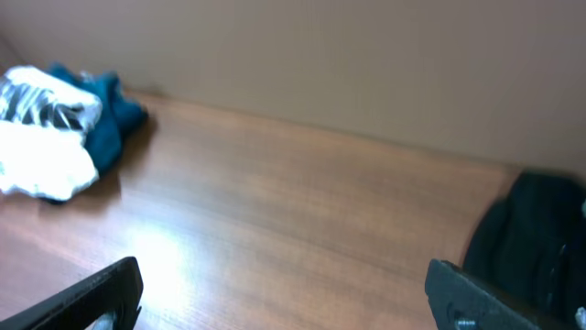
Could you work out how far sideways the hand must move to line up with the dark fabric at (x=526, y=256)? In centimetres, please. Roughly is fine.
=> right: 31 centimetres
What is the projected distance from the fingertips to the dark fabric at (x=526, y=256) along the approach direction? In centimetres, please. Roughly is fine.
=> 23 centimetres
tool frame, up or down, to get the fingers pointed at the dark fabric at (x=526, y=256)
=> down
